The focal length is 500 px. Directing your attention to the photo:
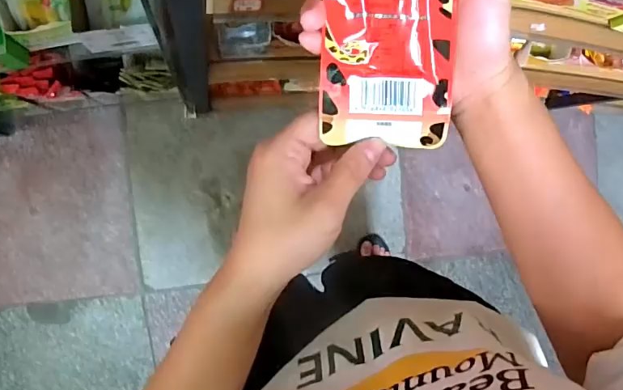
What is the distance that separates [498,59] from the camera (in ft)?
0.838

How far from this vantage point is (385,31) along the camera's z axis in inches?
10.22

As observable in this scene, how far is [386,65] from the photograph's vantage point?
268 mm

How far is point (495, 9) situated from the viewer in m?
0.240

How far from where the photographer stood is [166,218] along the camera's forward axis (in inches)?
46.26

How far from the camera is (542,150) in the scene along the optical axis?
0.869 ft

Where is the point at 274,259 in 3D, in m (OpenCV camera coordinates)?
(-0.021, 0.036, 0.277)

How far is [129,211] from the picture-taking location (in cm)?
117.9

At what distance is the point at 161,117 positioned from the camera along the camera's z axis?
3.882ft

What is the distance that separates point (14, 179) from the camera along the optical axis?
1122mm
